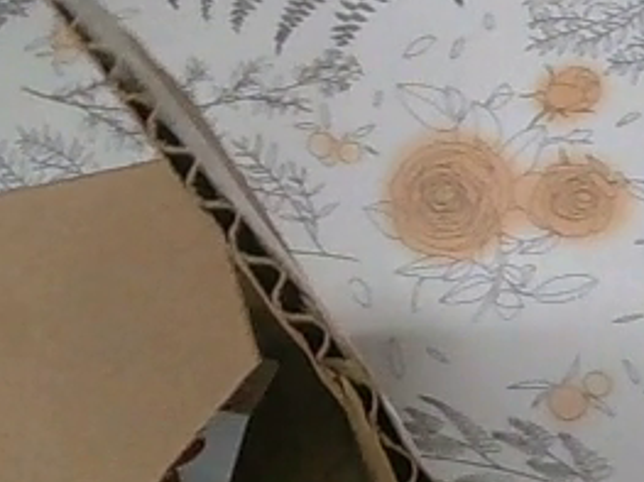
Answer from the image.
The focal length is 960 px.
- the spot at pixel (610, 50) distance from lens: 32.6 cm
- the spot at pixel (613, 392) depth value: 29.3 cm
- distance from the spot at pixel (476, 155) to the spot at pixel (397, 211): 3.3 cm
- estimated depth of the spot at pixel (535, 40): 33.2 cm
- the spot at pixel (476, 155) camera depth: 32.3 cm
- distance camera to the spot at pixel (312, 52): 34.4 cm
- the spot at pixel (397, 211) depth value: 32.2 cm
- Euclidean the spot at pixel (610, 50)–the spot at pixel (613, 392): 12.0 cm
